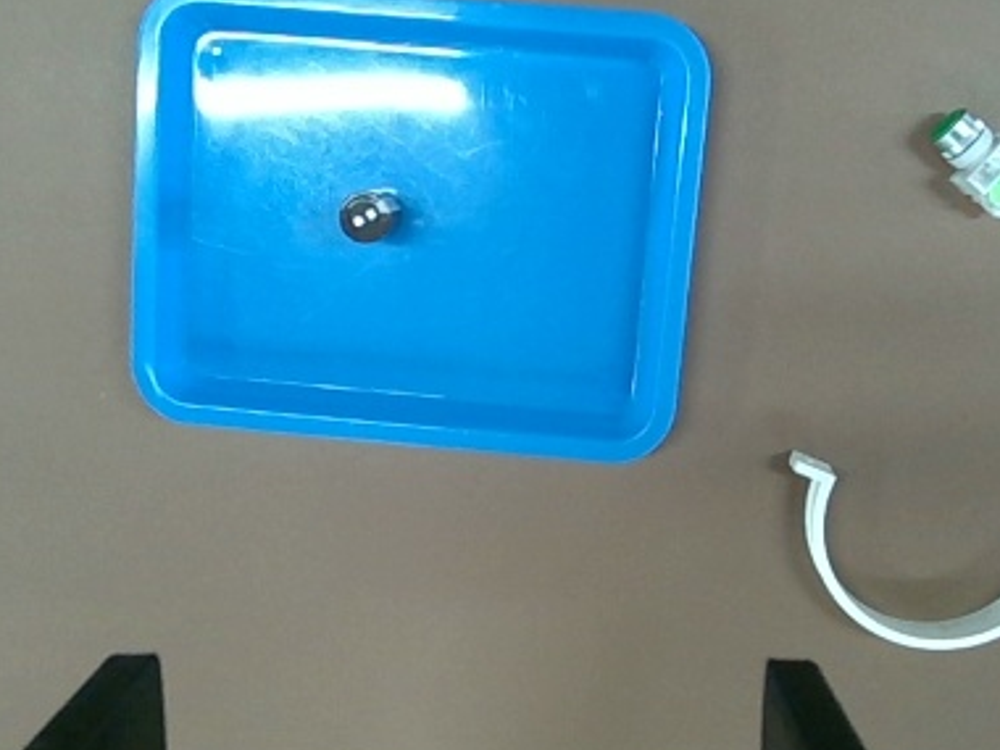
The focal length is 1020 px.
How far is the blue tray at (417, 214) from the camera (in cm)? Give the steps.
Actual size: about 33.4 cm
Edge pixels: (135, 197), (694, 242)
Size in the image = sqrt((694 - 135)^2 + (242 - 197)^2) = 561 px
Distance from the camera = focal length * actual size / size in the image = 1020 * 33.4 / 561 = 60.7 cm
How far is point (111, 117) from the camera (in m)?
0.628
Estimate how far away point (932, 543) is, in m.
0.650
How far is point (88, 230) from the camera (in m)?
0.640
